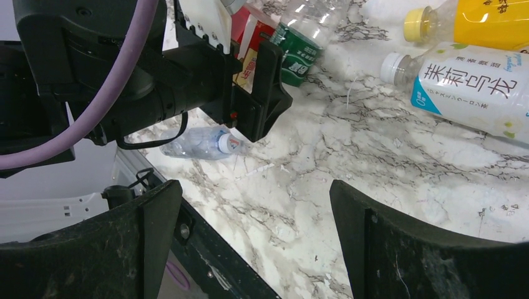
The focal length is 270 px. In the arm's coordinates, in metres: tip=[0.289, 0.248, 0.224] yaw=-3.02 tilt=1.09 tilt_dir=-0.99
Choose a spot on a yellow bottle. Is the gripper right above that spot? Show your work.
Yellow bottle: at (485, 23)
Spot straight below the gripper: (378, 172)
Offset right in the picture ~ 0.101 m
Offset up in the picture ~ 0.120 m
Picture right, in the arm's axes = (cos(yaw), sin(yaw)) = (cos(-3.02), sin(-3.02)) = (-0.993, -0.121)
Picture up, in the arm's axes = (-sin(yaw), cos(yaw)) = (0.121, -0.993)
Move = offset right * picture right + offset up * picture up = 0.101 * (-0.993, -0.121) + 0.120 * (0.121, -0.993) = (-0.086, -0.131) m
Target = tip + move = (0.289, 0.248) + (-0.086, -0.131) = (0.203, 0.117) m
Length of the move = sqrt((-0.086)**2 + (-0.131)**2) = 0.157 m
Lined up (within 0.02 m)? 0.157 >= 0.02, so no
